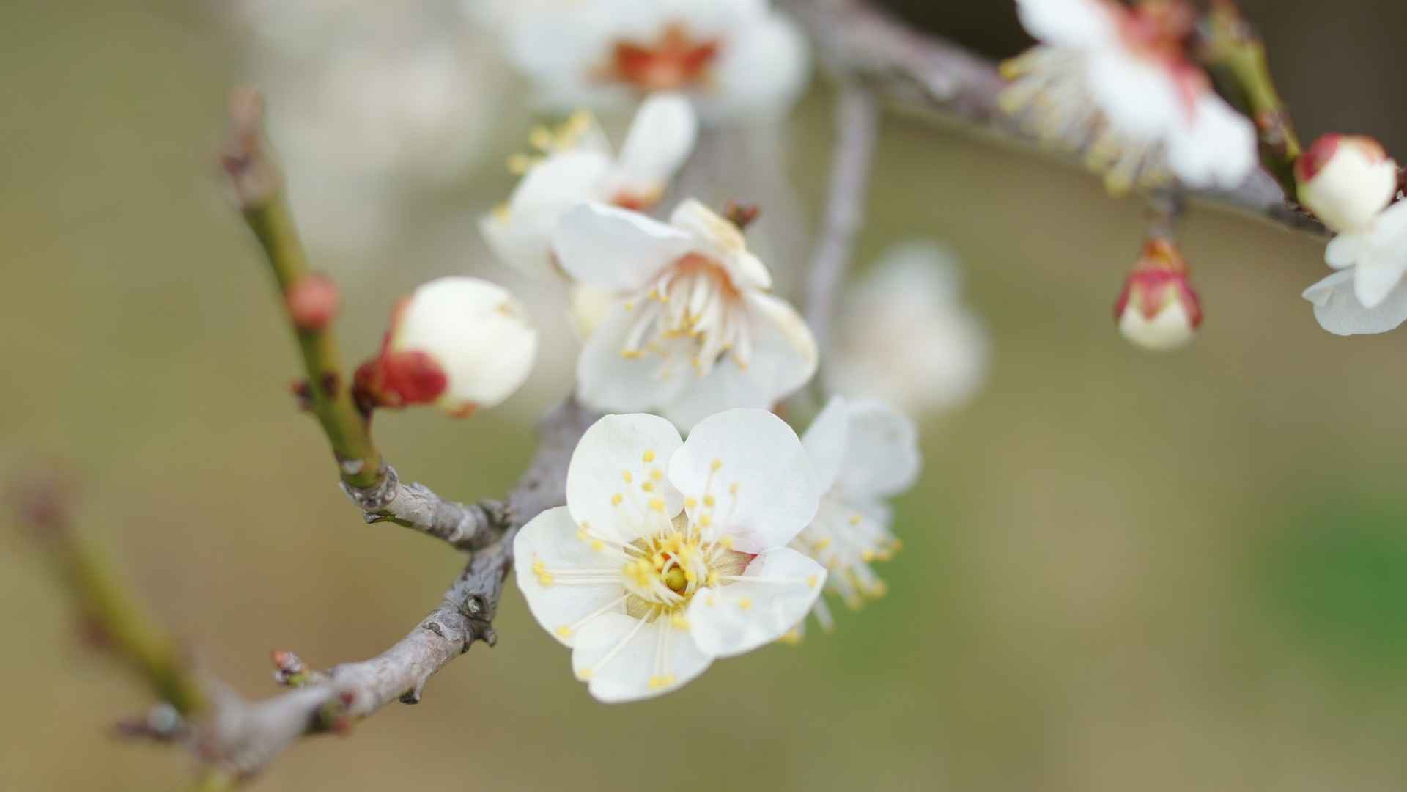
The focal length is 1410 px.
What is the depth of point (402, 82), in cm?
22.4
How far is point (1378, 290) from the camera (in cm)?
9.6
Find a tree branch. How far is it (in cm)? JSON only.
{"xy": [840, 207], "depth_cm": 15.4}
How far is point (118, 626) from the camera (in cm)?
7.0
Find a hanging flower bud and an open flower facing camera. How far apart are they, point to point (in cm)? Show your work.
Hanging flower bud: at (452, 348), depth ≈ 9.4 cm
Open flower facing camera: at (671, 548), depth ≈ 10.2 cm
Difference in the image plane ≈ 2.0 cm
Depth difference = 10.2 - 9.4 = 0.8 cm
Straight-line distance = √(difference in the image plane² + depth difference²) = √(2.0² + 0.8²) = 2.2 cm
